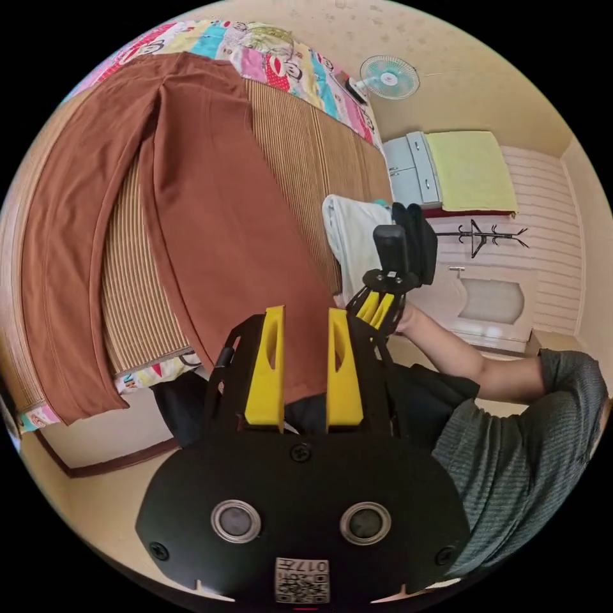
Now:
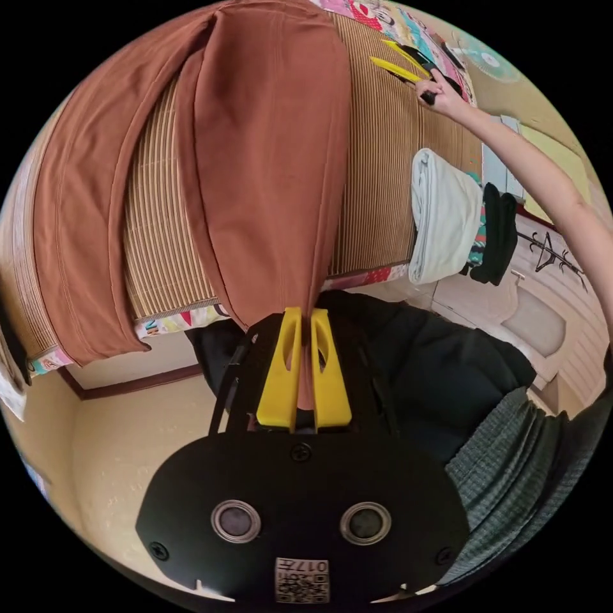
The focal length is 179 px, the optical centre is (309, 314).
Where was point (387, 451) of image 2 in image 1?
on the gripper
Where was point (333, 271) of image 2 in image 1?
hidden
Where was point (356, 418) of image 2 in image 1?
on the gripper
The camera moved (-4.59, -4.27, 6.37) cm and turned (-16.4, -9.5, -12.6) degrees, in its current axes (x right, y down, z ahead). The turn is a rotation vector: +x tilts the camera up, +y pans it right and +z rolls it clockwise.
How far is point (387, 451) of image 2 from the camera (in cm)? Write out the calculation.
In image 1: it moves with the camera, so can't triangulate
Estimated depth ≈ 4.5 cm
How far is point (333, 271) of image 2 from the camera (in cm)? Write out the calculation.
In image 1: hidden, so can't triangulate
Estimated depth ≈ 29.5 cm
